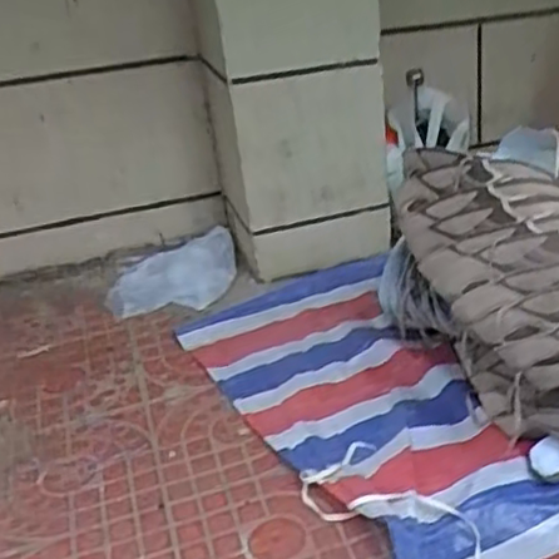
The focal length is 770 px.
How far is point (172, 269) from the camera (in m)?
1.534
